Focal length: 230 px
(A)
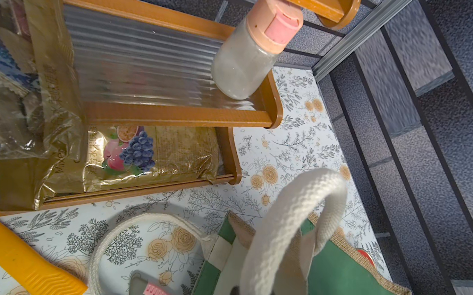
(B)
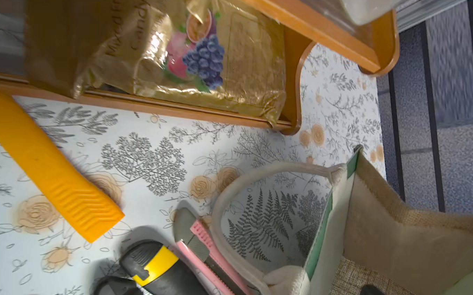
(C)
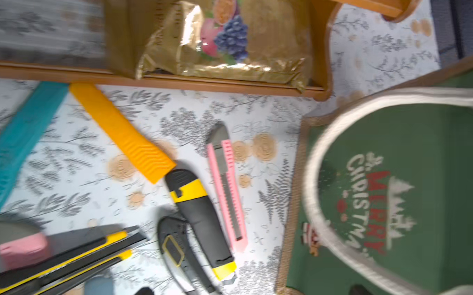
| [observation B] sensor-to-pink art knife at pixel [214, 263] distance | 0.273 meters |
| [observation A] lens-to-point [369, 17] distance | 0.618 meters |
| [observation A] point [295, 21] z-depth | 0.229 meters |
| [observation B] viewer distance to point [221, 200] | 0.294 meters |
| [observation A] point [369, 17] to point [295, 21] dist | 0.528 meters |
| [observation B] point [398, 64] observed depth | 0.650 meters |
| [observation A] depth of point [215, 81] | 0.295 meters |
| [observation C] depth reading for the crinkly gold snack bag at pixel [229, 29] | 0.296 meters |
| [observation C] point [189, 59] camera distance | 0.286 meters |
